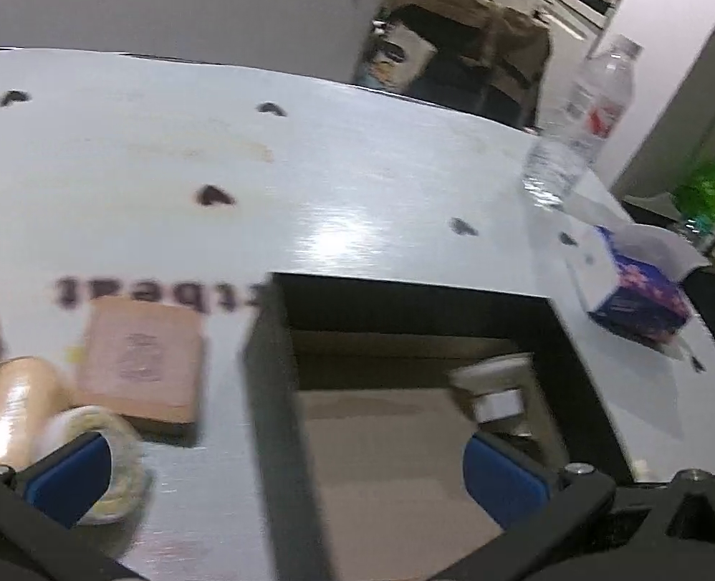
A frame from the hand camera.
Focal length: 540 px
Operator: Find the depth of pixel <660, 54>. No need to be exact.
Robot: 1526 millimetres
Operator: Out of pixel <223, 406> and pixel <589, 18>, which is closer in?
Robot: pixel <223, 406>
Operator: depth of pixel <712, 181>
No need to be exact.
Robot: 1696 millimetres
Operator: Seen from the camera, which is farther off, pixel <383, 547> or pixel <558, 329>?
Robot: pixel <558, 329>
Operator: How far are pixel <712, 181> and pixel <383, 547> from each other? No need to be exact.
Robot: 2057 millimetres
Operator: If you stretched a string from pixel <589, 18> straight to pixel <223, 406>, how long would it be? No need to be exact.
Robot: 2166 millimetres
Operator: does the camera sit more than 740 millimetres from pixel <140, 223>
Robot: no
